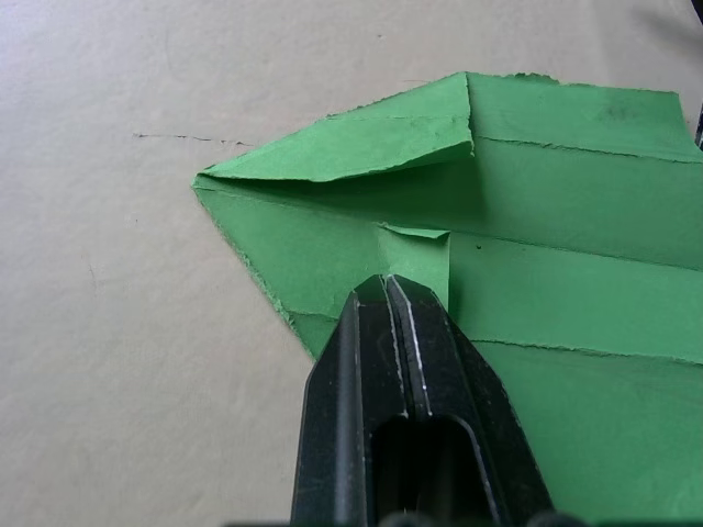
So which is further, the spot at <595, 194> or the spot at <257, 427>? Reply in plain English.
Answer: The farther one is the spot at <595, 194>.
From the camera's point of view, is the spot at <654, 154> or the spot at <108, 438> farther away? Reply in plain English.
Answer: I'd go with the spot at <654, 154>.
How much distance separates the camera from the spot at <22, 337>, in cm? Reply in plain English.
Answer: It's roughly 9.5 cm from the lens.
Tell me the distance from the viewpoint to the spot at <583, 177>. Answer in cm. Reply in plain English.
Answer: About 12.0 cm from the camera.
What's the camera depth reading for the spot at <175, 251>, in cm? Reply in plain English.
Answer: Roughly 10.9 cm.
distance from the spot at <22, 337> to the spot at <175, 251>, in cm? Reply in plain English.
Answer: Approximately 3.7 cm.
